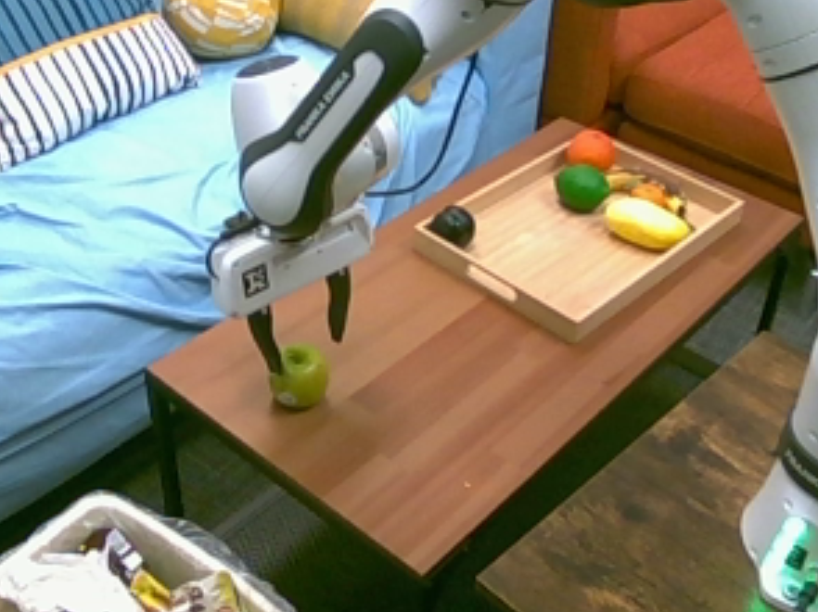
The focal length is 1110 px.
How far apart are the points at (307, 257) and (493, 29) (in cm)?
37.9
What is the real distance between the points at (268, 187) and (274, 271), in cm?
19.3
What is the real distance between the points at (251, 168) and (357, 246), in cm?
26.3
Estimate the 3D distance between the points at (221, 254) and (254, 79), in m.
0.187
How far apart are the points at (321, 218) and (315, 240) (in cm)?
19.5
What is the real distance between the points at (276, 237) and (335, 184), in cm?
18.0
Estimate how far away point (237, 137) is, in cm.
112.7
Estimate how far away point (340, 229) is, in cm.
123.1
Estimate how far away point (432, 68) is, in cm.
93.3
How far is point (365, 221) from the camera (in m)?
1.241
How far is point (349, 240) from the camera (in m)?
1.240
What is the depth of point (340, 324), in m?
1.281
